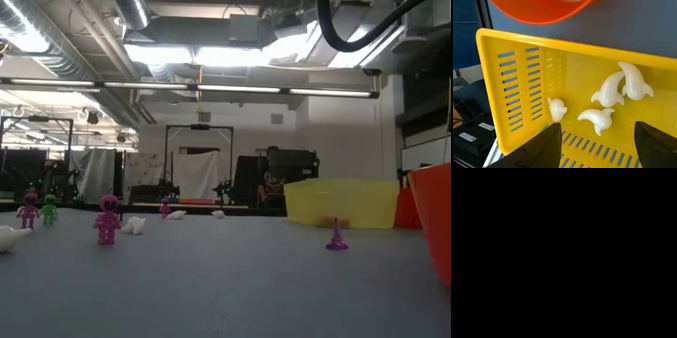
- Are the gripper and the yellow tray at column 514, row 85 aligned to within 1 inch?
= no
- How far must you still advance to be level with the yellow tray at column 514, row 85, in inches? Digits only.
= 2.2
